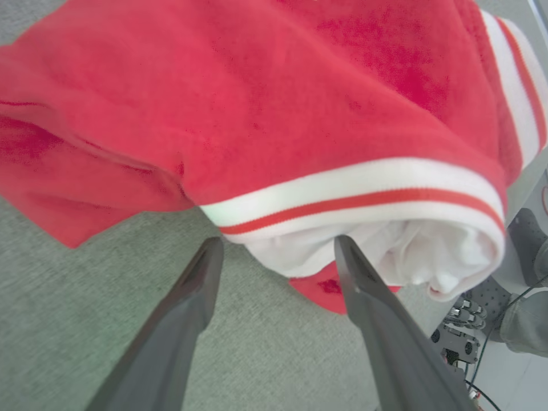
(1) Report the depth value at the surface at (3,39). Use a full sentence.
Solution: From where the picture was taken, the surface at (3,39) is about 0.110 meters away.
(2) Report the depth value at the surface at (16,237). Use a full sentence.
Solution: From where the picture was taken, the surface at (16,237) is about 0.110 meters away.
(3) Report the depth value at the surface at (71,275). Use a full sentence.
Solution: From where the picture was taken, the surface at (71,275) is about 0.117 meters away.
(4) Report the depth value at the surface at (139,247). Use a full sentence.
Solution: From where the picture was taken, the surface at (139,247) is about 0.127 meters away.
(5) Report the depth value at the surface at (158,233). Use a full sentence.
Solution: From where the picture was taken, the surface at (158,233) is about 0.131 meters away.
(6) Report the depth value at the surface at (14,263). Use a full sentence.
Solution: From where the picture was taken, the surface at (14,263) is about 0.109 meters away.
